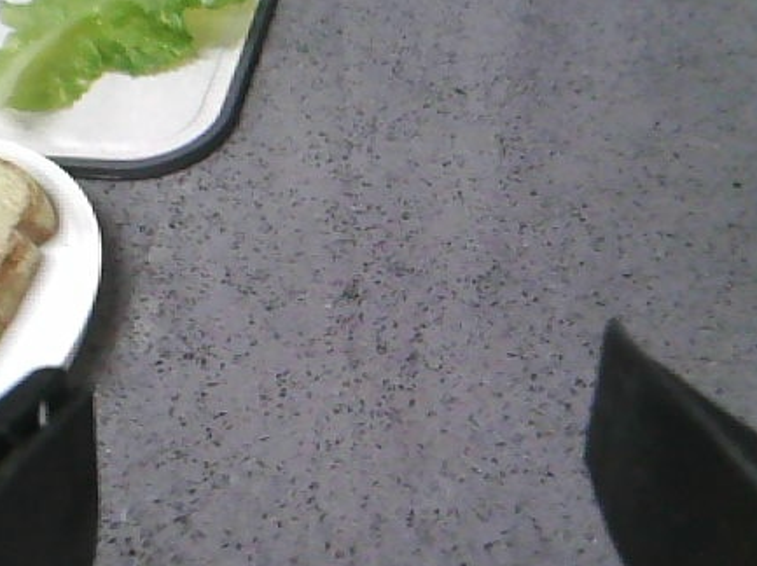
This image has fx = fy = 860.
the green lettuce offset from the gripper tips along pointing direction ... 332 mm
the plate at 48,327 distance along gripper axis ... 175 mm
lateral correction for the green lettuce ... left
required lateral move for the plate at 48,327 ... left
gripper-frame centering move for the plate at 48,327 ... left: 102 mm, then down: 86 mm
